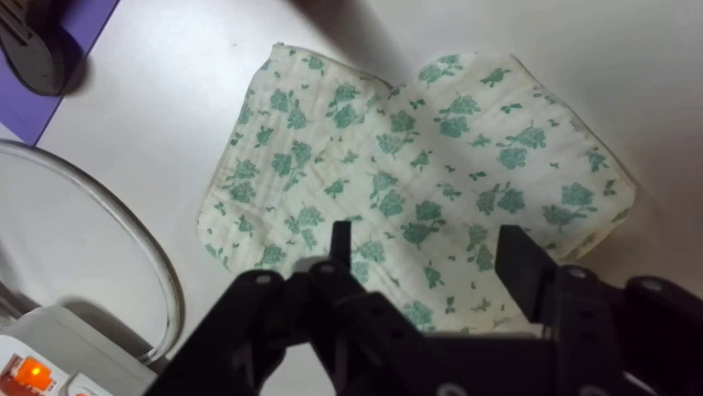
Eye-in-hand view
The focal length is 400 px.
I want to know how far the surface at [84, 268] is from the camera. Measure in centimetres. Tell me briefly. Roughly 29.3 cm from the viewpoint.
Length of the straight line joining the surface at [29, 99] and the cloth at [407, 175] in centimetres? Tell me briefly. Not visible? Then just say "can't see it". Around 24.7 cm.
